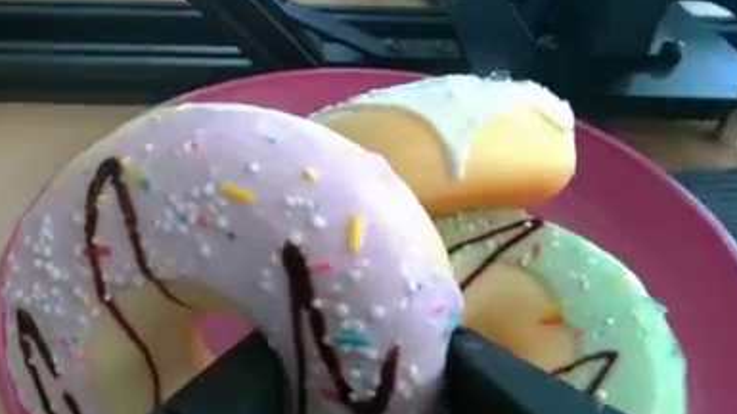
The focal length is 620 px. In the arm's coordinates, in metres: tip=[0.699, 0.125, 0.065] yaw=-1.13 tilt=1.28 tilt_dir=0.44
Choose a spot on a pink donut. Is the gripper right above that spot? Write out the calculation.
Pink donut: pixel (232, 290)
Where the gripper would land: (368, 351)
Error right in the image ~ -0.022 m
Error up in the image ~ -0.006 m, ignoring height (the point only appears above the landing spot because of the viewpoint)
Image right, in the arm's axes = (cos(yaw), sin(yaw)) = (cos(-1.13), sin(-1.13)) = (0.427, -0.904)
Image up, in the arm's axes = (-sin(yaw), cos(yaw)) = (0.904, 0.427)
Move = error right * image right + error up * image up = -0.022 * (0.427, -0.904) + (-0.006) * (0.904, 0.427) = (-0.015, 0.017) m
Target = tip + move = (0.699, 0.125) + (-0.015, 0.017) = (0.684, 0.142) m
Distance to move = sqrt((-0.015)**2 + 0.017**2) = 0.023 m
Lined up (within 0.02 m)? 0.023 >= 0.02, so no
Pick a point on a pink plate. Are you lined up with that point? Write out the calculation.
Pink plate: pixel (730, 340)
Where the gripper would land: (368, 351)
Error right in the image ~ 0.095 m
Error up in the image ~ 0.034 m
Image right, in the arm's axes = (cos(yaw), sin(yaw)) = (cos(-1.13), sin(-1.13)) = (0.427, -0.904)
Image up, in the arm's axes = (-sin(yaw), cos(yaw)) = (0.904, 0.427)
Move = error right * image right + error up * image up = 0.095 * (0.427, -0.904) + 0.034 * (0.904, 0.427) = (0.071, -0.071) m
Target = tip + move = (0.699, 0.125) + (0.071, -0.071) = (0.770, 0.054) m
Distance to move = sqrt(0.071**2 + (-0.071)**2) = 0.100 m
Lined up (within 0.02 m)? 0.100 >= 0.02, so no
